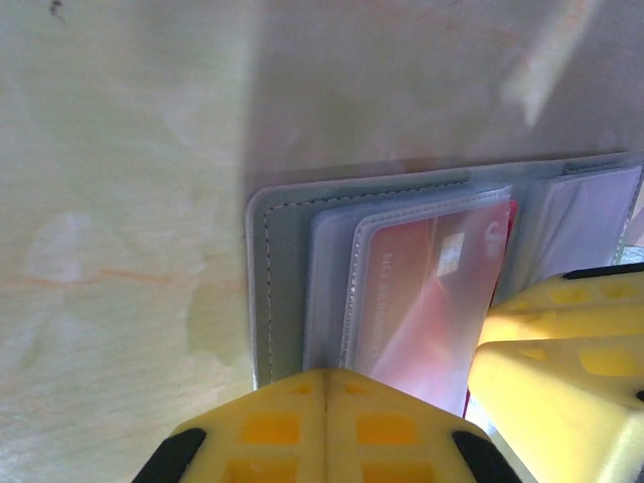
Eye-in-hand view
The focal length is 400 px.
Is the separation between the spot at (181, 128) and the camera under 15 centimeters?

Yes.

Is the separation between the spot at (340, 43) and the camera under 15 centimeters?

Yes.

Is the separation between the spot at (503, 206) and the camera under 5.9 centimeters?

No.

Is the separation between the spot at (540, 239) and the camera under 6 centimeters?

No.

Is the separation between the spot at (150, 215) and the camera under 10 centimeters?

Yes.

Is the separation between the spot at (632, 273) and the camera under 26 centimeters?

Yes.

